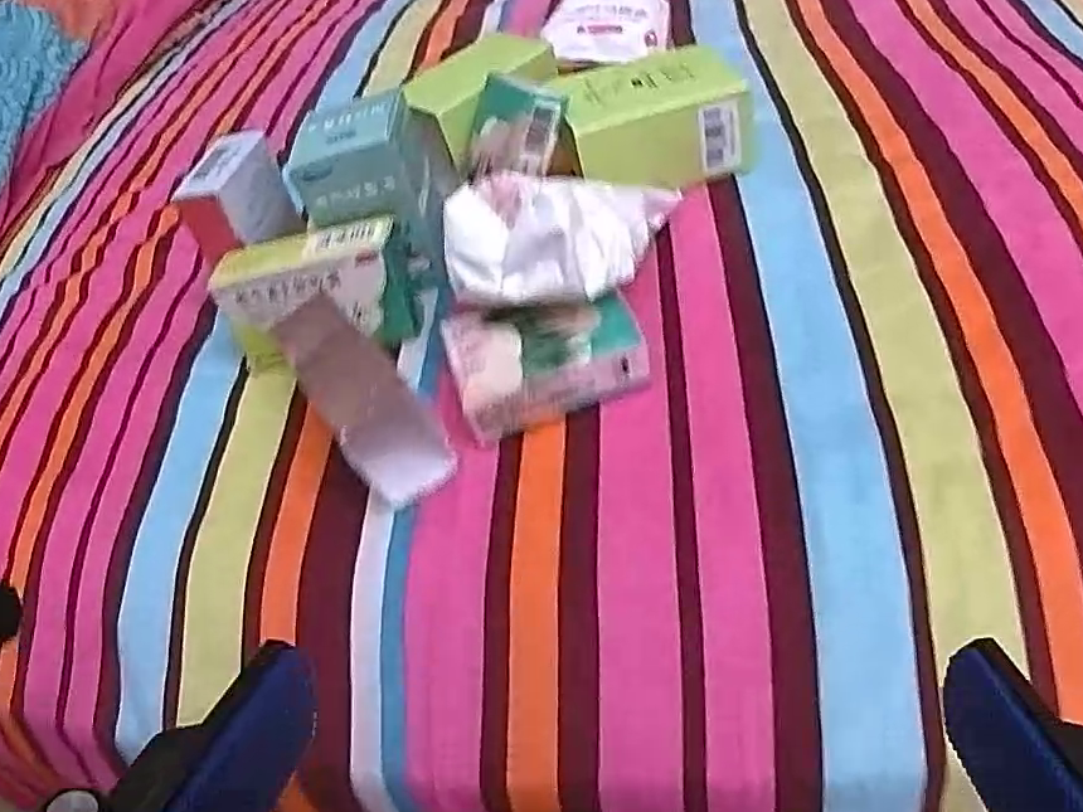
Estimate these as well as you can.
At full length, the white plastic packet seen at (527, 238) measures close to 7.6 centimeters.
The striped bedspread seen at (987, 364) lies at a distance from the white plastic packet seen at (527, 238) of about 17.8 centimeters.
